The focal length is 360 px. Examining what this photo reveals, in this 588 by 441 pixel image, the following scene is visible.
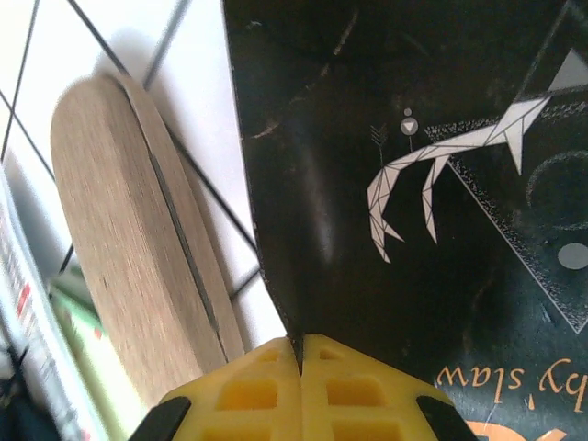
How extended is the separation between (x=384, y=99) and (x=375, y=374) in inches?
2.71

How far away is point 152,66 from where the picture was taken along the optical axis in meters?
0.161

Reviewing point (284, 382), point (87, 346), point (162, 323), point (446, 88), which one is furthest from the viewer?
point (87, 346)

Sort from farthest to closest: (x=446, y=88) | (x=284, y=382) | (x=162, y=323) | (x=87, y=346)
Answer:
(x=87, y=346)
(x=162, y=323)
(x=446, y=88)
(x=284, y=382)

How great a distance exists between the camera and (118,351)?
157 mm

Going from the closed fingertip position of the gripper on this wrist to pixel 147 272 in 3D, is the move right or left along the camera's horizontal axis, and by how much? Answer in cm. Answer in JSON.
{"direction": "left", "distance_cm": 5.7}

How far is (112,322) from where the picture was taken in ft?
0.509

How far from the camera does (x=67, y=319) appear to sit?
0.221 meters

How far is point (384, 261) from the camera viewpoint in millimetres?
104

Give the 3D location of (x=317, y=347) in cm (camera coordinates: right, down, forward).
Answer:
(0.5, 2.8, 8.2)

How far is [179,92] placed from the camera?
6.13 inches

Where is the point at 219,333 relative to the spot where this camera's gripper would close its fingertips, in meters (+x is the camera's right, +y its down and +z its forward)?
(-0.032, 0.009, 0.052)

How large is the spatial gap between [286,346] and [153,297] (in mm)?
75

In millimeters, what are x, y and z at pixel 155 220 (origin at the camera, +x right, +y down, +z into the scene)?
(-53, -1, 138)

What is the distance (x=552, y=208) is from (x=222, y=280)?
0.118 m

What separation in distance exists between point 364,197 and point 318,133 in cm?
2.3

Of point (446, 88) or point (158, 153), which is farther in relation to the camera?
point (158, 153)

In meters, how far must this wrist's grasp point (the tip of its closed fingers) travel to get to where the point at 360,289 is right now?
0.026

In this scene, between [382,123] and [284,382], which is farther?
[382,123]

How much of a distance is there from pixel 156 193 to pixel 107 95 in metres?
0.043

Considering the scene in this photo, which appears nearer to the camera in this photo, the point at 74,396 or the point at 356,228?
the point at 356,228

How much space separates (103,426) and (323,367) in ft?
0.641

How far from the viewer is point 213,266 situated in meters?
0.152

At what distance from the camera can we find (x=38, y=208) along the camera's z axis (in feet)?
0.821

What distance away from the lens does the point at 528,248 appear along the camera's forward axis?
0.294 ft

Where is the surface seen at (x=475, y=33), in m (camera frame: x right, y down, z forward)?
(0.043, -0.045, 0.085)

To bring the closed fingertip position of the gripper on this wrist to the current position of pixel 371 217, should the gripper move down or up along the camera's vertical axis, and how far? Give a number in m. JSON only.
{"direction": "up", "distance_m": 0.036}
